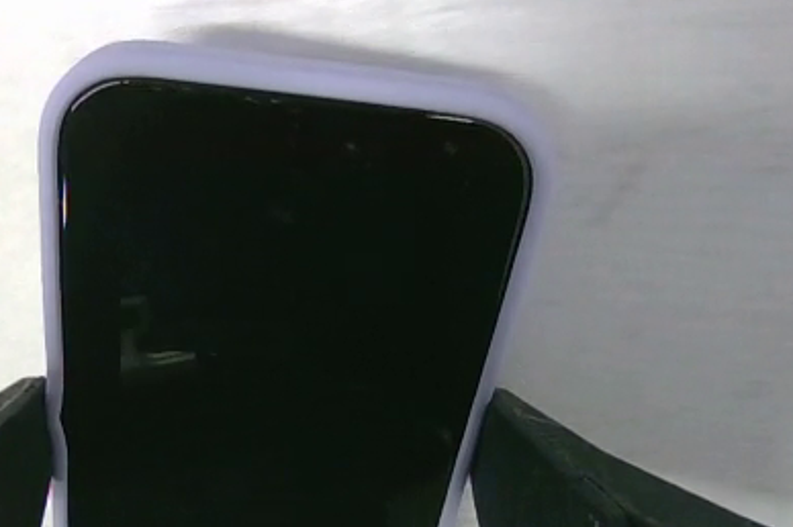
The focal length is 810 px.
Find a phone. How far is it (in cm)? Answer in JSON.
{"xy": [287, 242], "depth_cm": 11.9}
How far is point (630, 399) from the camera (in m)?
0.14
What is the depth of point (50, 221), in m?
0.12
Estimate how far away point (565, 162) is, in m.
0.13
